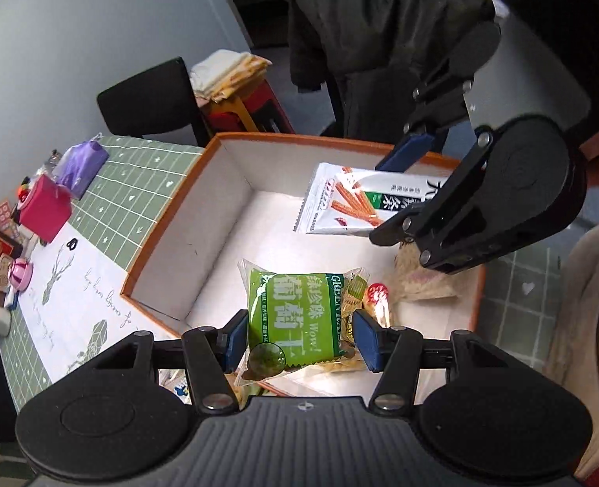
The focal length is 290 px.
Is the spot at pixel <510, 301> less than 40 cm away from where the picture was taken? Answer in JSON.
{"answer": true}

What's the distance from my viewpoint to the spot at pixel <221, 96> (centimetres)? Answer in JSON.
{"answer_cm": 87.8}

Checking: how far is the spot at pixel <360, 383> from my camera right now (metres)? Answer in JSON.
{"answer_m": 0.250}

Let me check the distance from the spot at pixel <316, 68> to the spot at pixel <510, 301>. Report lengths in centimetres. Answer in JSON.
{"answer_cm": 76.7}

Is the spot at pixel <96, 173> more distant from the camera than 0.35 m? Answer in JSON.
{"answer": true}

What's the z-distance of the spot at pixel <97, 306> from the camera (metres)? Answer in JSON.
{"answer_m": 0.403}

